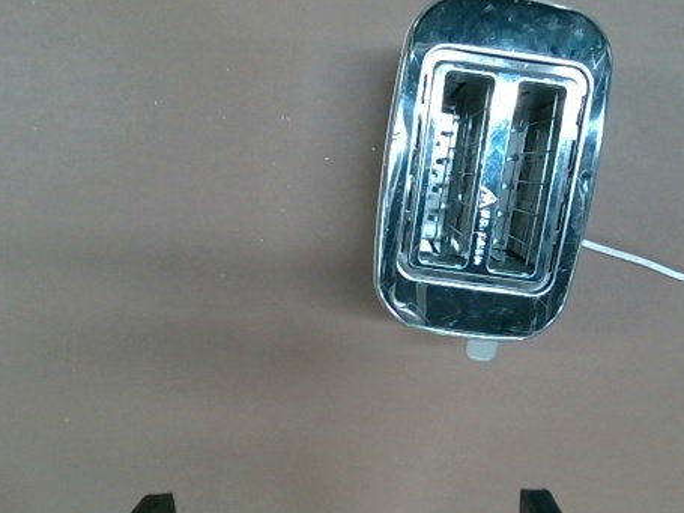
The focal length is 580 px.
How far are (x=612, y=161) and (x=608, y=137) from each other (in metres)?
0.025

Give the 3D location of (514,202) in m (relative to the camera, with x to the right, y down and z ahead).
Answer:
(0.151, -0.047, 0.500)

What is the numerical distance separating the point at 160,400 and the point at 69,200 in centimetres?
23.5

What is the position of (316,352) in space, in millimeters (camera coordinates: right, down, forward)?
(-27, 106, 637)

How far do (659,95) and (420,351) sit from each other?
0.360 metres

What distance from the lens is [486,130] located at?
0.417 m

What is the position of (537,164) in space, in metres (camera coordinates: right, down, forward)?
(0.155, -0.073, 0.456)

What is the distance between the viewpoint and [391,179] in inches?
17.01

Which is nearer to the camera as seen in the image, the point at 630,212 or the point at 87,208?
the point at 630,212

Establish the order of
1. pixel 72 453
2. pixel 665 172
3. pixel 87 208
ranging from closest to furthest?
pixel 665 172 < pixel 87 208 < pixel 72 453

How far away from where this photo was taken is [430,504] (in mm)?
652

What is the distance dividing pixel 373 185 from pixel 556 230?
0.228 metres

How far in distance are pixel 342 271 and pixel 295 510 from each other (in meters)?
0.288

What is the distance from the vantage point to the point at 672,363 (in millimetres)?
607

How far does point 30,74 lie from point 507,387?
23.32 inches

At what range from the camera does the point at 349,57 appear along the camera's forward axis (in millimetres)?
592

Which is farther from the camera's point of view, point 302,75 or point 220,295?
point 220,295

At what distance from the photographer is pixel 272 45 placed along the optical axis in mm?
596

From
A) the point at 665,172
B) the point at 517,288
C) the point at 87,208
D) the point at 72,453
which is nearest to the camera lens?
the point at 517,288

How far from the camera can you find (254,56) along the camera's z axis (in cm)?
59.9

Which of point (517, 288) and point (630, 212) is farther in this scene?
point (630, 212)

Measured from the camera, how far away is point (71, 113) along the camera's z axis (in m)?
0.618

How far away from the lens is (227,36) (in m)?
0.598
